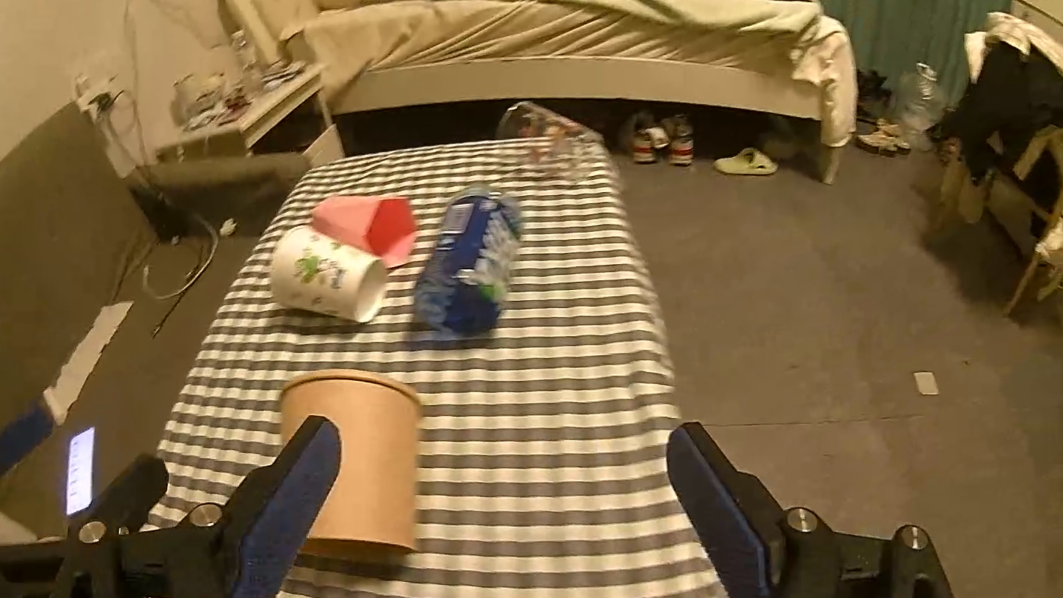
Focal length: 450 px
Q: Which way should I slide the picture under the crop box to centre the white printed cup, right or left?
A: Right
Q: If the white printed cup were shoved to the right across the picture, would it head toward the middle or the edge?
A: The middle
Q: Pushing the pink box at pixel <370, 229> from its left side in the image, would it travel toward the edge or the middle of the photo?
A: The middle
